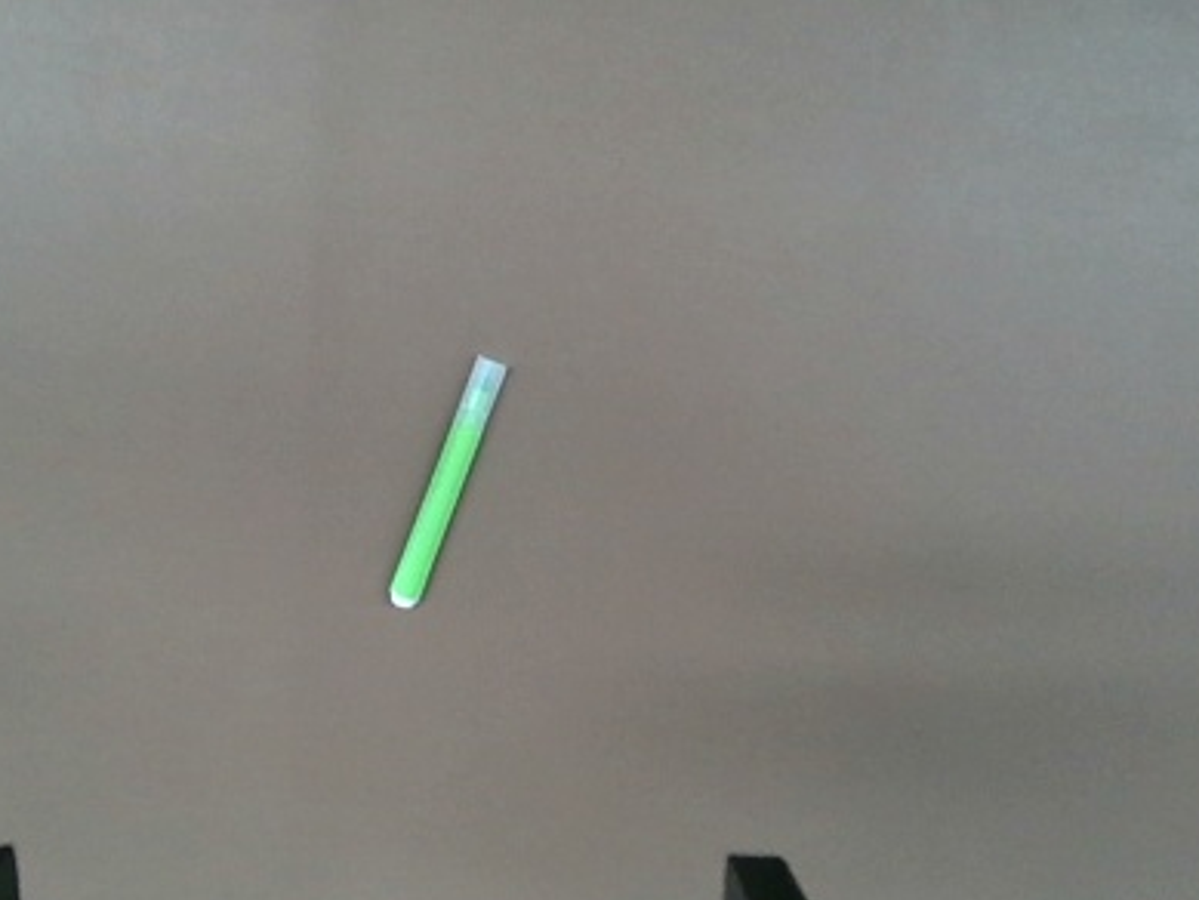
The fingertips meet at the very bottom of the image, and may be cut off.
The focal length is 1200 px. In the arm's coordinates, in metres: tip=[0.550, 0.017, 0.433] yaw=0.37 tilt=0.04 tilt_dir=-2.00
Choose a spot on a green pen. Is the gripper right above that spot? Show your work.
Green pen: at (488, 377)
Spot straight below the gripper: (458, 441)
Offset right in the picture ~ 0.015 m
Offset up in the picture ~ 0.031 m
Picture right, in the arm's axes = (cos(yaw), sin(yaw)) = (cos(0.37), sin(0.37)) = (0.932, 0.362)
Picture up, in the arm's axes = (-sin(yaw), cos(yaw)) = (-0.362, 0.932)
Move = offset right * picture right + offset up * picture up = 0.015 * (0.932, 0.362) + 0.031 * (-0.362, 0.932) = (0.003, 0.034) m
New position = tip + move = (0.550, 0.017) + (0.003, 0.034) = (0.553, 0.051) m
Length of the move = sqrt(0.003**2 + 0.034**2) = 0.034 m
Lined up (within 0.02 m)? 0.034 >= 0.02, so no
